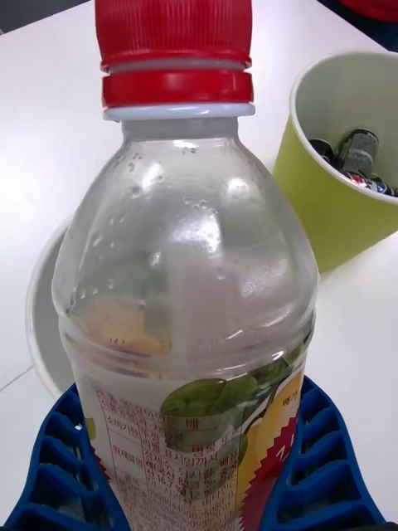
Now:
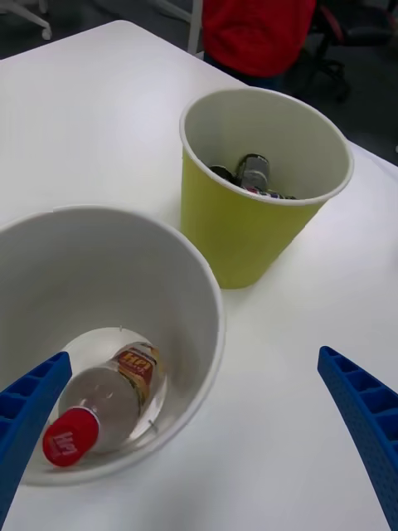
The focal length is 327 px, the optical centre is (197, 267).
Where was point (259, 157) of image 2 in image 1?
[369, 134]
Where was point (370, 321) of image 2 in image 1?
out of view
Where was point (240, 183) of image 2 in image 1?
[343, 165]
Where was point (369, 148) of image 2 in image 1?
out of view
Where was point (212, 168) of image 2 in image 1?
[314, 143]
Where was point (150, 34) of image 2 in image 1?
out of view
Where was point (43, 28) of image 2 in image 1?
out of view
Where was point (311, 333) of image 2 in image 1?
[384, 332]
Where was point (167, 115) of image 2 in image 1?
[268, 69]
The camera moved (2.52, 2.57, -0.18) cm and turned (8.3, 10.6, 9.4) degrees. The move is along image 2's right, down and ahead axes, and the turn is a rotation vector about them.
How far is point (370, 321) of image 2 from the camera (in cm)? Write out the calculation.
In image 1: out of view, so can't triangulate
Depth by eye: about 52.5 cm
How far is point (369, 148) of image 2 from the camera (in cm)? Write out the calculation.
In image 1: out of view, so can't triangulate
Depth by eye: about 210.8 cm
